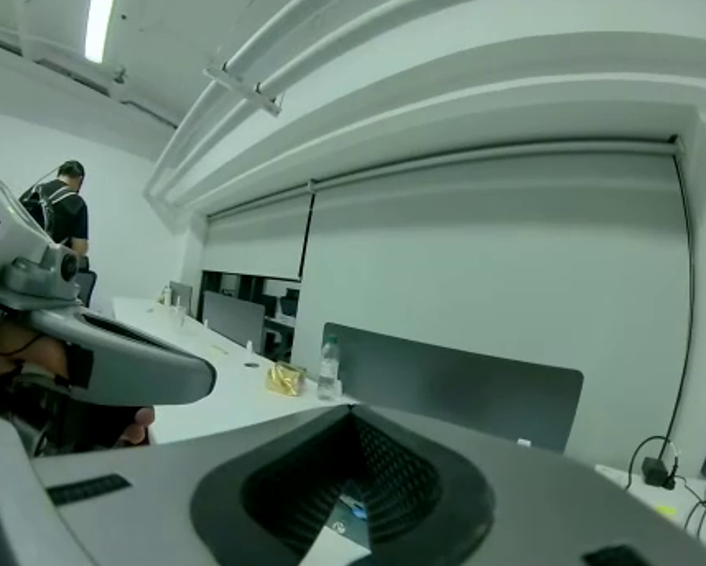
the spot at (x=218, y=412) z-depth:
584 mm
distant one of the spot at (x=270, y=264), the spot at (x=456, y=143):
the spot at (x=270, y=264)
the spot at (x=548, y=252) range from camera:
726 mm
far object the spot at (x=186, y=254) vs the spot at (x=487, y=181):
the spot at (x=186, y=254)
